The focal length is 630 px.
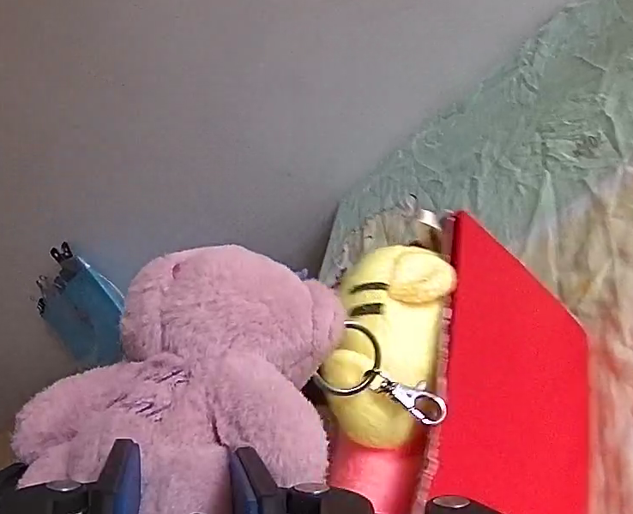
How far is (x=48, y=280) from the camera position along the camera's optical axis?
113.5 cm

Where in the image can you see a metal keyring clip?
(410, 393)

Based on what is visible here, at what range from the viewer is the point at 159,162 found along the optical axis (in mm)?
905

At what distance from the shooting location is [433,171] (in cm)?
69.3

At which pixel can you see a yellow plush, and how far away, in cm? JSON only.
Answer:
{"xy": [388, 337], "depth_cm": 27.6}

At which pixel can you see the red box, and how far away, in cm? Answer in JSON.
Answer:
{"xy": [509, 372], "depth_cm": 29.5}

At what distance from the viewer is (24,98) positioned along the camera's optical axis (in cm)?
85.7

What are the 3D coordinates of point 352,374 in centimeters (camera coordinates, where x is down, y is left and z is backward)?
(4.8, -1.6, -26.2)

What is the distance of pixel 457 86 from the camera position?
2.401 ft

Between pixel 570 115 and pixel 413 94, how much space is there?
0.850 ft

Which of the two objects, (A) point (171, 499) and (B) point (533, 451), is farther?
(B) point (533, 451)

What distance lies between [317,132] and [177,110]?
0.629ft

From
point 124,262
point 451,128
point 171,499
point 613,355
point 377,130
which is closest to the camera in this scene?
point 171,499

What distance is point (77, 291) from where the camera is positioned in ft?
3.577

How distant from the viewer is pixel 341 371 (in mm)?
264

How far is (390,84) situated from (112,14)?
1.162 ft

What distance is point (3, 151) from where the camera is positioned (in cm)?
94.0

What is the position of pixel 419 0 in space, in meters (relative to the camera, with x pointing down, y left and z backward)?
(-0.282, -0.123, -0.665)

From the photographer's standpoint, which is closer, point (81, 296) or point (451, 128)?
point (451, 128)

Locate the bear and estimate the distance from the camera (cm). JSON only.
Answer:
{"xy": [183, 380], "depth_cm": 16.3}

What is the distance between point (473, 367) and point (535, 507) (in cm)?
7.3
